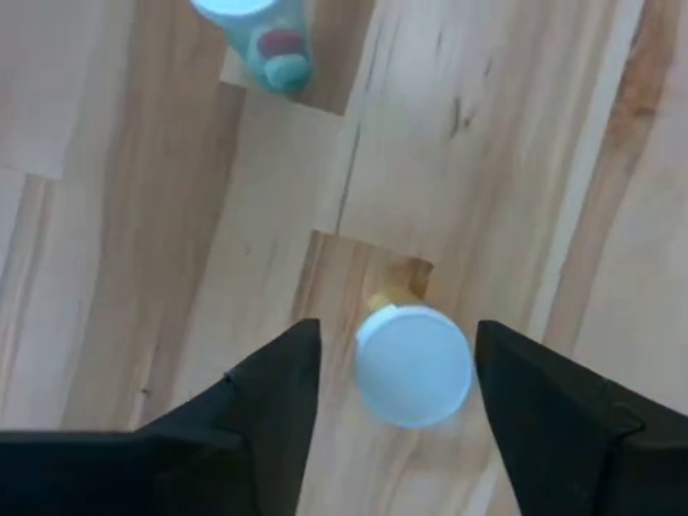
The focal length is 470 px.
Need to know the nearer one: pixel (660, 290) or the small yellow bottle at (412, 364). the small yellow bottle at (412, 364)
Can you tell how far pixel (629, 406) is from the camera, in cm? 6.4 centimetres
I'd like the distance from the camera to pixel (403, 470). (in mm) 167 millimetres
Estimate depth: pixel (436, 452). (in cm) 16.7 centimetres
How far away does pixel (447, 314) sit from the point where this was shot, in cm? 16.3 centimetres
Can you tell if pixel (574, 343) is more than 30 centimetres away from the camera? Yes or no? no
